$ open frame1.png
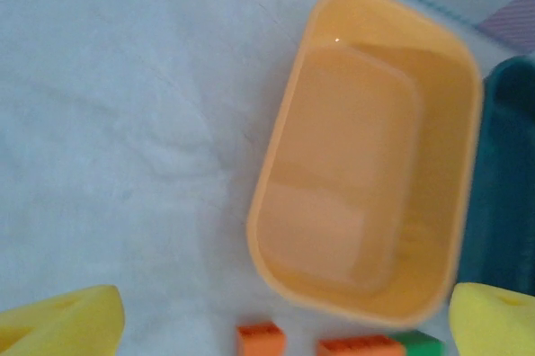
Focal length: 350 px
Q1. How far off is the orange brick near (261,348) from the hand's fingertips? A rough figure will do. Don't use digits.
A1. eighteen centimetres

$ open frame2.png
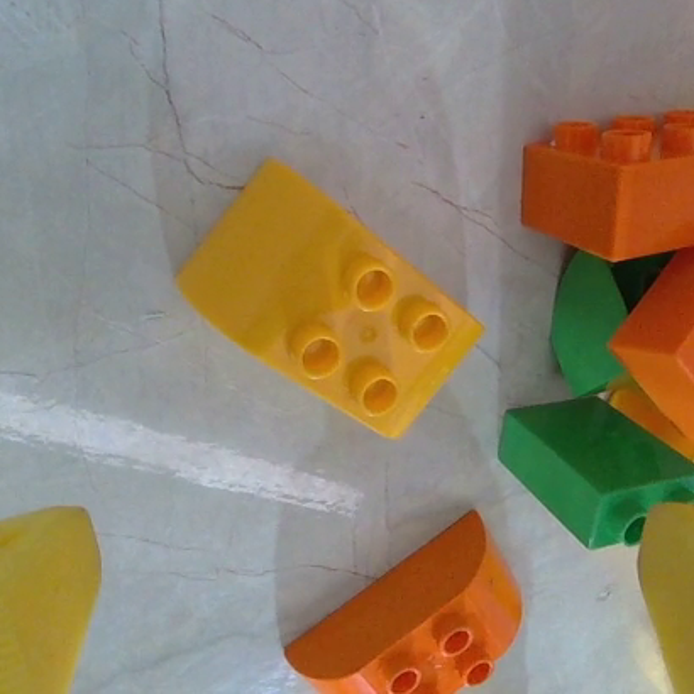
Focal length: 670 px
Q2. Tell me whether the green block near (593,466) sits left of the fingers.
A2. no

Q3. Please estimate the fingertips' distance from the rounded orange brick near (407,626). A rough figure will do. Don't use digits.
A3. nine centimetres

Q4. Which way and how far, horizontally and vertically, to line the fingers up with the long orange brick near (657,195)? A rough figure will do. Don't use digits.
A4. right by six centimetres and up by three centimetres

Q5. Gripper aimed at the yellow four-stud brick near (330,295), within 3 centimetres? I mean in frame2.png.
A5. yes

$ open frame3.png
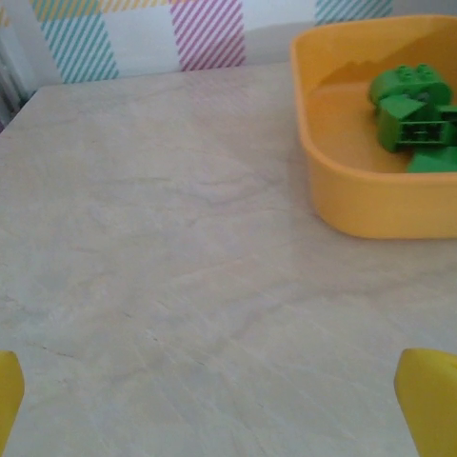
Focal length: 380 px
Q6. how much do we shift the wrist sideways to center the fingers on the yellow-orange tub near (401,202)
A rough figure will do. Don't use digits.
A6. right by eleven centimetres

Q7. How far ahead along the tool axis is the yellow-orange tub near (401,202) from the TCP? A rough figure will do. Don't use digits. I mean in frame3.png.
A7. thirteen centimetres

